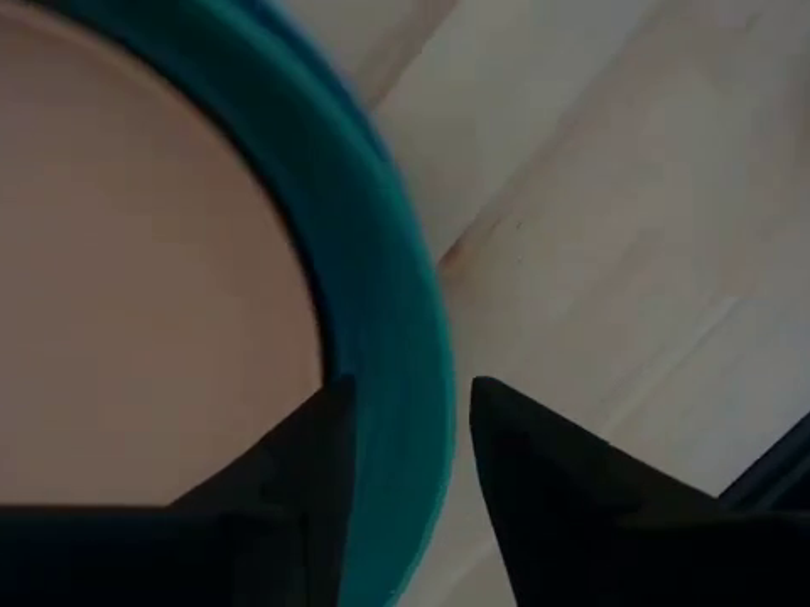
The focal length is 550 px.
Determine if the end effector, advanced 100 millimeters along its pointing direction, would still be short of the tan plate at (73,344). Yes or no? No
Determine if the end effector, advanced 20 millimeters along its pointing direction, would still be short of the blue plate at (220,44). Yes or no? Yes
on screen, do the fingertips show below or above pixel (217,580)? Above
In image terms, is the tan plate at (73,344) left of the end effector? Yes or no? Yes
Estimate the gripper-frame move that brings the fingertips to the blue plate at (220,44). Left 44 millimeters, then up 69 millimeters, then forward 37 millimeters
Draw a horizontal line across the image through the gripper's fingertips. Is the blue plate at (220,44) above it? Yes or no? Yes
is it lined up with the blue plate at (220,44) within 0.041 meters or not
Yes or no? No
